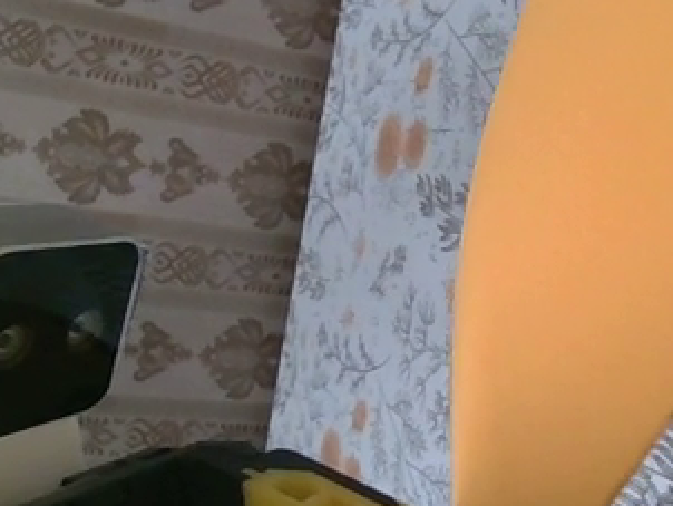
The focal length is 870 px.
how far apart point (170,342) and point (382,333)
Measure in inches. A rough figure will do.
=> 10 inches
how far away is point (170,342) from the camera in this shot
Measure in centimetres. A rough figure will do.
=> About 70 centimetres.
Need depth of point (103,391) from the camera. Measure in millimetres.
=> Roughly 203 millimetres.
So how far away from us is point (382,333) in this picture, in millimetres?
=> About 505 millimetres from the camera.
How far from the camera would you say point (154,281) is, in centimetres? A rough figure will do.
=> Somewhere near 69 centimetres.
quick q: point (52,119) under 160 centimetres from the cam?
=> Yes.
